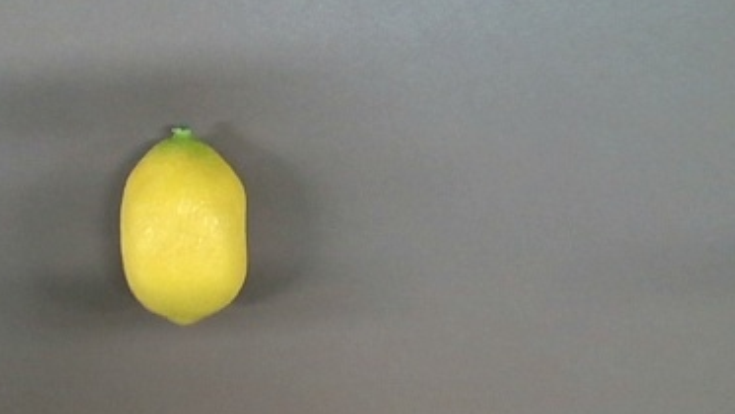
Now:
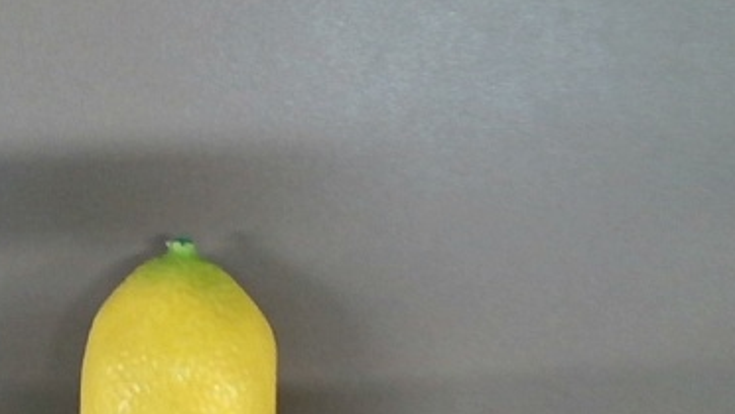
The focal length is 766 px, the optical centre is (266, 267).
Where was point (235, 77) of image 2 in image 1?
[216, 14]
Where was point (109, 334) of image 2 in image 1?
[137, 186]
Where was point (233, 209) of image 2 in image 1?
[217, 106]
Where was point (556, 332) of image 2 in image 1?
[441, 187]
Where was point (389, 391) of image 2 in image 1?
[327, 230]
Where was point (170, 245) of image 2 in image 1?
[175, 131]
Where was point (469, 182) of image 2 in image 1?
[378, 83]
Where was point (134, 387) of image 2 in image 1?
[155, 218]
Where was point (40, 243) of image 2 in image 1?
[87, 131]
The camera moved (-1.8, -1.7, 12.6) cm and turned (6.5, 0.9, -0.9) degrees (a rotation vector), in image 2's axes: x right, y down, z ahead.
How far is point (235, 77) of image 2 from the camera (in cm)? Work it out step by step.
Same point in image 1: (216, 14)
Lens distortion: small
With the camera's turn undone = (216, 14) rotated by (-6.5, -0.9, 0.9) degrees = (209, 106)
Parallax in y = 106 - 77 = 29 px
Pixels from centre = 106 - 267 = -161 px
Depth = (focal length * move down - pixels from centre * move ahead) / parallax = (766 * (-1.7) - (-161) * 12.6) / 29 = (-1302.2 - (-2028.6)) / 29 = 726.4 / 29 = 25.0 cm
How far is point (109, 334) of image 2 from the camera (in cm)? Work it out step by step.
Same point in image 1: (137, 186)
Lens distortion: small
With the camera's turn undone = (137, 186) rotated by (-6.5, -0.9, 0.9) degrees = (126, 271)
Parallax in y = 271 - 334 = -63 px
Pixels from centre = 271 - 267 = 4 px
Depth = (focal length * move down - pixels from centre * move ahead) / parallax = (766 * (-1.7) - 4 * 12.6) / (-63) = (-1302.2 - 50.4) / (-63) = -1352.6 / (-63) = 21.5 cm
